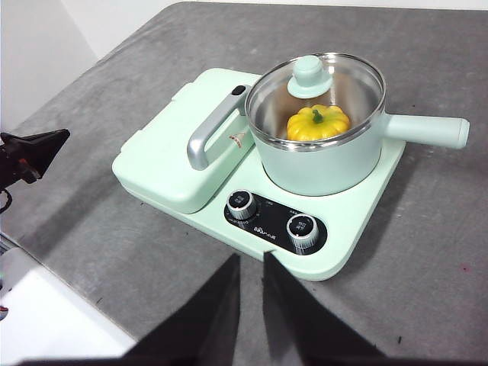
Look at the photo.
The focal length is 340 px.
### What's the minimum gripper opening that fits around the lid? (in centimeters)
10.1 cm

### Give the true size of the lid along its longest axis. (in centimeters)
15.2 cm

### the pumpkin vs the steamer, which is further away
the pumpkin

